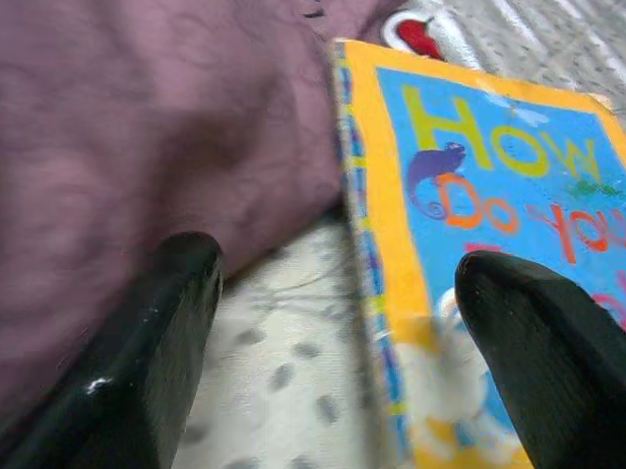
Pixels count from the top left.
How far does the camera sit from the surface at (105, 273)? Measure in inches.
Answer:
Roughly 3.2 inches.
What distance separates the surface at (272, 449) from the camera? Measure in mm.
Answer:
Roughly 106 millimetres.
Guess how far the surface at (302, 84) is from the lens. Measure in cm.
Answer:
Roughly 14.2 centimetres.
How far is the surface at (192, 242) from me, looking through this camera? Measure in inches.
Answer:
Roughly 3.7 inches.
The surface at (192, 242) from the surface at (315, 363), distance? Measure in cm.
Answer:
Roughly 5.3 centimetres.
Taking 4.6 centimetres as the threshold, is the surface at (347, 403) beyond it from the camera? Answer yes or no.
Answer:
Yes.
